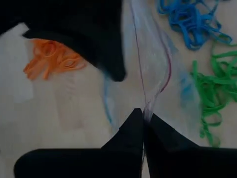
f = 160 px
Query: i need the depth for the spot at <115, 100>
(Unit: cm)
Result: 27.9
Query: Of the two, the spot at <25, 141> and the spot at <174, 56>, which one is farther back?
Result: spot at <25, 141>
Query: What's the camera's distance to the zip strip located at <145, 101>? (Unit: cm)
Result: 26.9
